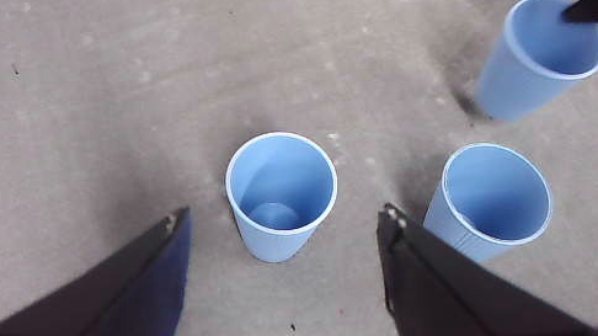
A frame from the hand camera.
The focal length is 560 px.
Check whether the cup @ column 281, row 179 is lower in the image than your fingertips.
No
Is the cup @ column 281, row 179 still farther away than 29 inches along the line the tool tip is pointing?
No
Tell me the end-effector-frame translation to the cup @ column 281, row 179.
0.2 inches left, 6.0 inches down, 12.8 inches forward
